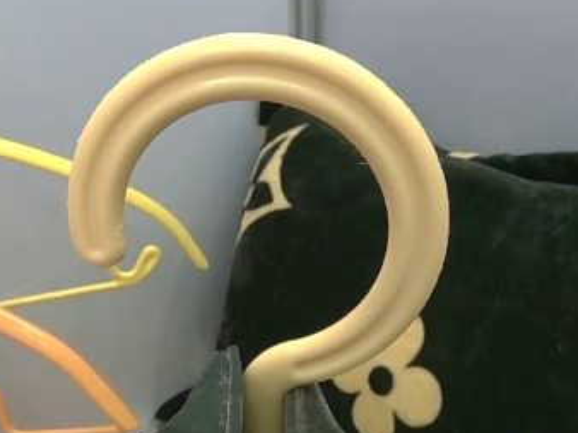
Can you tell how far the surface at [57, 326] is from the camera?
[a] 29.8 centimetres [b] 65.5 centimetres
[b]
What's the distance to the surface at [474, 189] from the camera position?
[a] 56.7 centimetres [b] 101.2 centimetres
[a]
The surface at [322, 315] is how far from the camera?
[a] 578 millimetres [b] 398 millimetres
[a]
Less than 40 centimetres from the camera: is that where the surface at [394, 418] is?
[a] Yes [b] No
[b]
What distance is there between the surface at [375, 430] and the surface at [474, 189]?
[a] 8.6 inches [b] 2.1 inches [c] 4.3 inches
[a]
